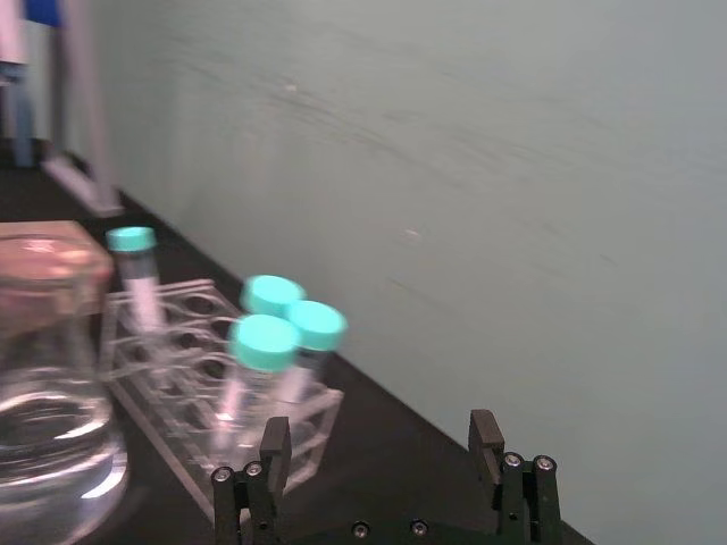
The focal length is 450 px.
Tell me the distance between the camera and pixel (511,131). (Unit: cm)
=> 54 cm
At what distance from the camera does pixel (365,263) appear? (Unit: cm)
=> 70 cm
From the camera's point of view, is pixel (576,84) more than 30 cm away? Reply YES or NO.
=> YES
Between pixel (609,396) and pixel (184,193), which is nearer the lens?
=> Pixel (609,396)
85 cm: is pixel (694,346) farther than that from the camera? Reply YES or NO.
=> NO
